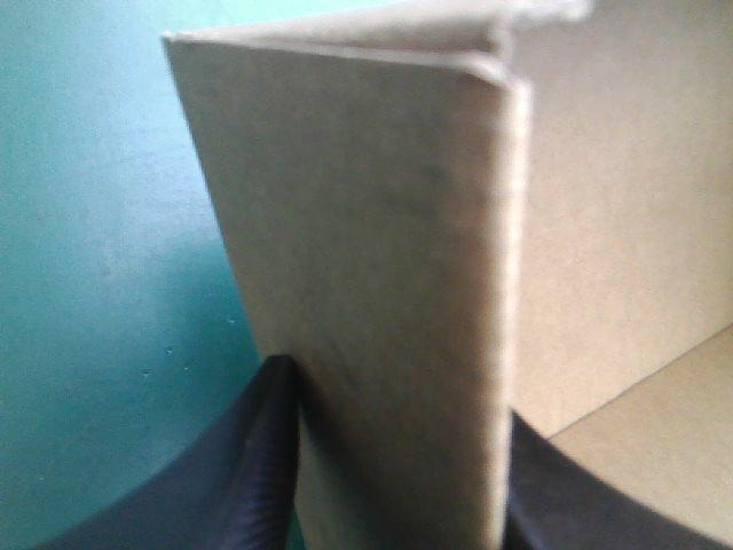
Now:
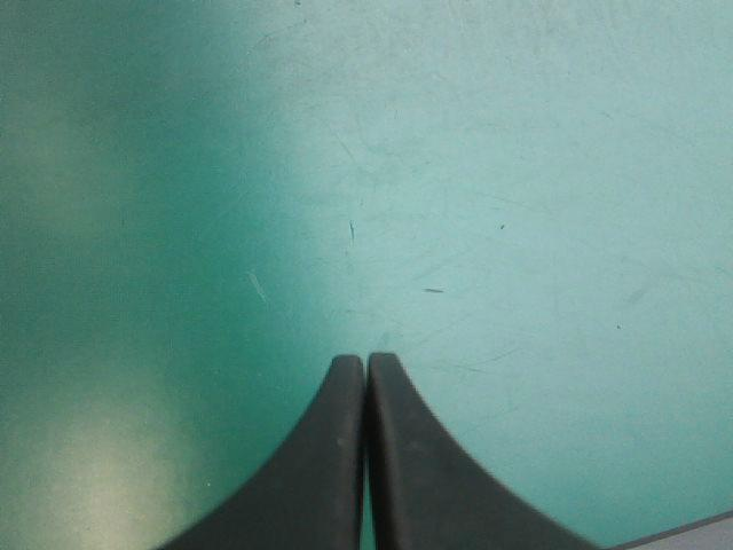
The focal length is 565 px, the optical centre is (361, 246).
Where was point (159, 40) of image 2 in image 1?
out of view
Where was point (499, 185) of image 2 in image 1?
out of view
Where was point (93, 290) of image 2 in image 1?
out of view
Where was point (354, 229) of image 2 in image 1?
out of view
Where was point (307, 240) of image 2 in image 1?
out of view
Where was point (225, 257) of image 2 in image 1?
out of view
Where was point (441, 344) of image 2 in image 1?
out of view
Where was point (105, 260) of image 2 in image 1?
out of view
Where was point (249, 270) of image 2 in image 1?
out of view
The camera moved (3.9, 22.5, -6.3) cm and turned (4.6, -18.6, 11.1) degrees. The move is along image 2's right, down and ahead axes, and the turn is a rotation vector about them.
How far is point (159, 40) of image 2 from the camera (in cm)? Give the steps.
Match in image 1: out of view, so can't triangulate
Estimated depth ~ 31.6 cm
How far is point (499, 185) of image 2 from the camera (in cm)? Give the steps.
Match in image 1: out of view, so can't triangulate
Estimated depth ~ 29.5 cm
